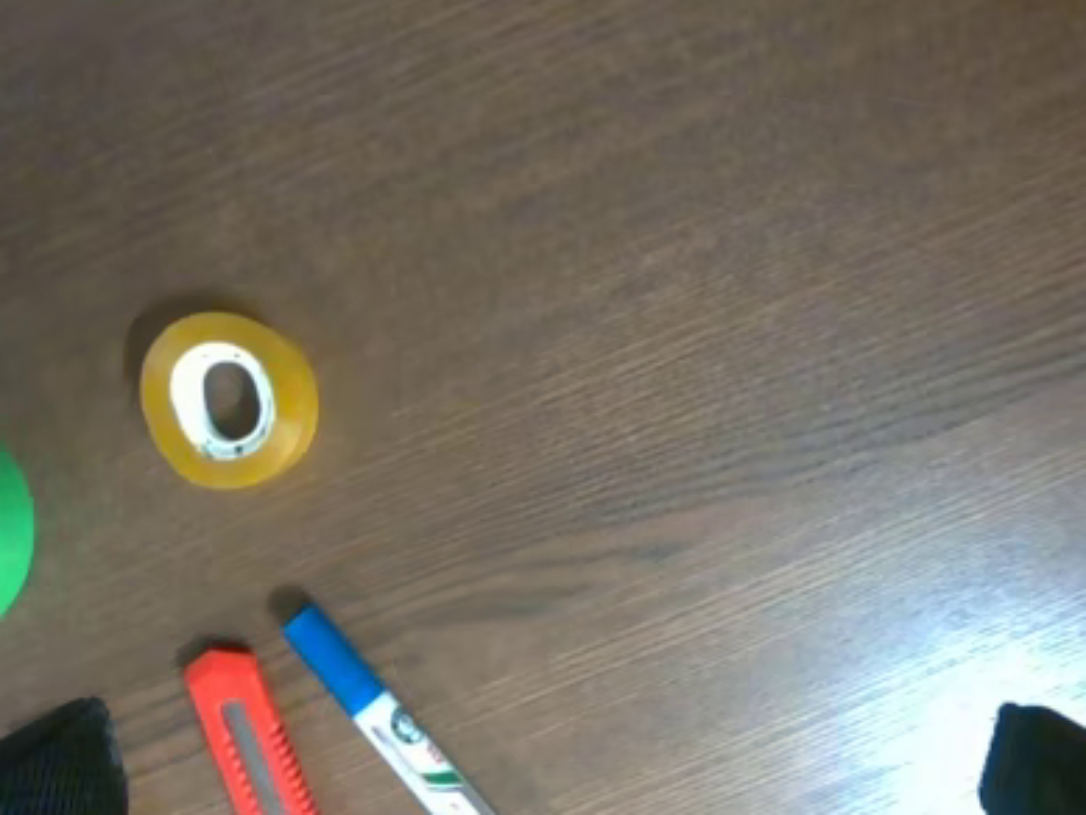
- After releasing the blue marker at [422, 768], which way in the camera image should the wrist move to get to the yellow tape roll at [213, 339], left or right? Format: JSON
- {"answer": "left"}
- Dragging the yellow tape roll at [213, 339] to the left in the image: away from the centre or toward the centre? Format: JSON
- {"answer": "away from the centre"}
